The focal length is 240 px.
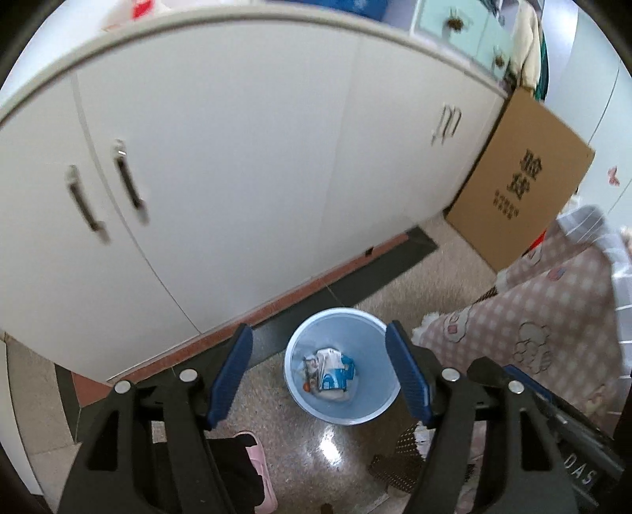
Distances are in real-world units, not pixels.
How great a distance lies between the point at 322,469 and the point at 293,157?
756 millimetres

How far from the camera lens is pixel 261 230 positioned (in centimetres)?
46.3

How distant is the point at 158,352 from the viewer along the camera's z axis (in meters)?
0.54

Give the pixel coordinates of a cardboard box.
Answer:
(521,186)

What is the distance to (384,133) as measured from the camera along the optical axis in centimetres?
44.2

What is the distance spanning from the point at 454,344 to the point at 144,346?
0.69 m

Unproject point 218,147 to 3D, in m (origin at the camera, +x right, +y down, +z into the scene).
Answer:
(-0.131, -0.154, 0.275)

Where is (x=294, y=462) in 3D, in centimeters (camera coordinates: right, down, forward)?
(-6.3, 54.1, 50.3)

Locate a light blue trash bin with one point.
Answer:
(358,411)

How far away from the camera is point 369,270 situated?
920mm

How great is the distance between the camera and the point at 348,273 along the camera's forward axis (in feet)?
2.94

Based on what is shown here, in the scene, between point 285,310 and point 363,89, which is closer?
point 363,89

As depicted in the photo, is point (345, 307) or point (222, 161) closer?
point (222, 161)

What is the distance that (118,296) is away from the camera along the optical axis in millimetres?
329

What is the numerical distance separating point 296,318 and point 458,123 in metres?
0.82

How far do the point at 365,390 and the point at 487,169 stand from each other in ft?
3.44

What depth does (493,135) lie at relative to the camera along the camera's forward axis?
2.472 ft

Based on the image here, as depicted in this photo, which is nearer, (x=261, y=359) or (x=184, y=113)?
(x=184, y=113)

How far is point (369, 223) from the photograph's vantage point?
2.384ft
